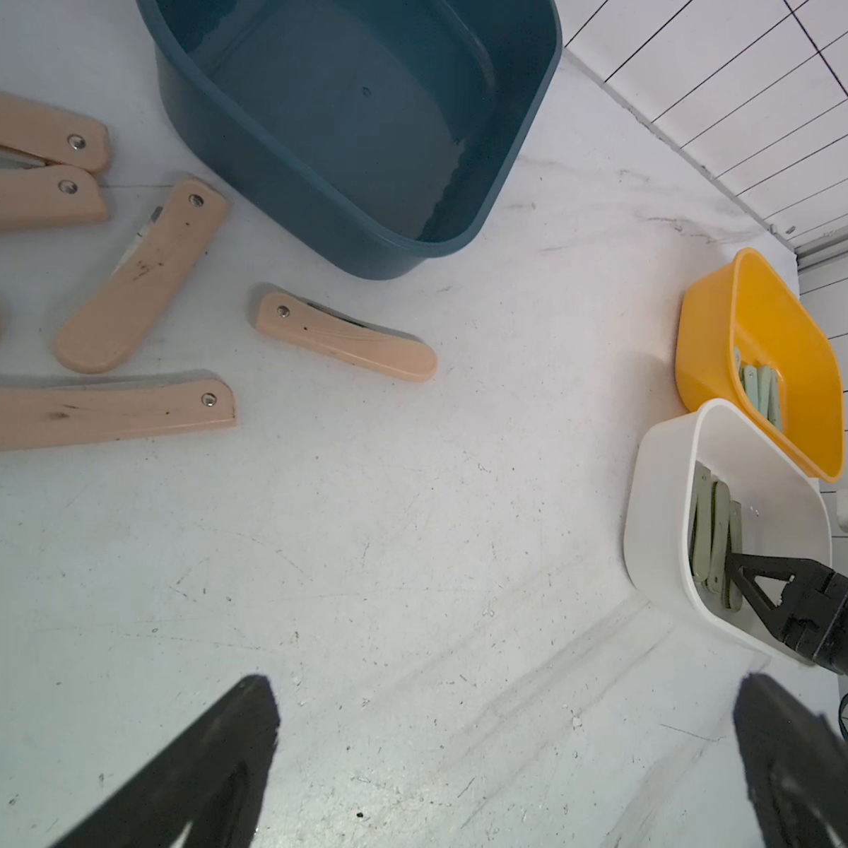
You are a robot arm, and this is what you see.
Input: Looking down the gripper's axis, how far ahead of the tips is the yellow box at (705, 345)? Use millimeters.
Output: 343 millimeters
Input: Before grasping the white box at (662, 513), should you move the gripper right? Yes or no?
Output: yes
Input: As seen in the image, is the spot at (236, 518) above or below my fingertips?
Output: above
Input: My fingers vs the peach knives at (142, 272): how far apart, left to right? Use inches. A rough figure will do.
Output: left 6 inches
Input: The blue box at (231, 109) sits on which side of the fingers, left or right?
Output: left
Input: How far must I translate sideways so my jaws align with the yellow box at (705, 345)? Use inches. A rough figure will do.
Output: right 7 inches
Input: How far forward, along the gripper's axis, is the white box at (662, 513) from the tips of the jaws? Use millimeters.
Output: 223 millimeters
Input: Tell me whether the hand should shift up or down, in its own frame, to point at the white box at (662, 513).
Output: down
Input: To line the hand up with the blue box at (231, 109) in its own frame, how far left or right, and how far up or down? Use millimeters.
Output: left 101 millimeters, up 107 millimeters
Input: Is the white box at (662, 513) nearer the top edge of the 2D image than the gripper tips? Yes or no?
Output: yes
